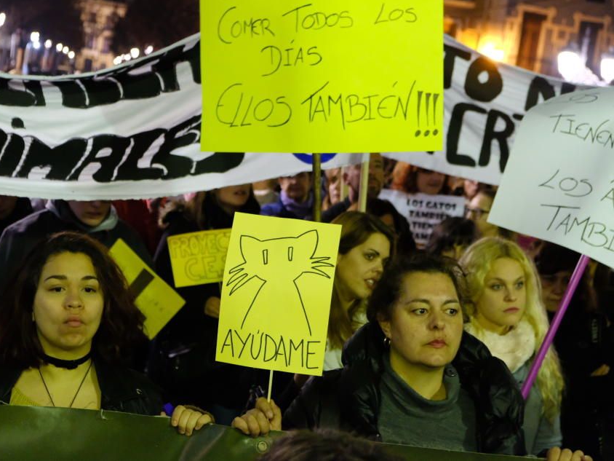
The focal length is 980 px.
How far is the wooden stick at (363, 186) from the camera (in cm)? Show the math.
Endpoints: (366, 154), (361, 212)
Real size ≈ 29.8 cm
Apparent size = √((366 − 361)² + (212 − 154)²) = 58 px
Distance from the camera = focal length × real size / apparent size = 980 × 29.8 / 58 = 503.5 cm
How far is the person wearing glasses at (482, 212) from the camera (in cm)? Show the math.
Endpoints: (483, 189), (508, 239)
Real size ≈ 34.6 cm
Apparent size = √((508 − 483)² + (239 − 189)²) = 56 px
Distance from the camera = focal length × real size / apparent size = 980 × 34.6 / 56 = 605.5 cm
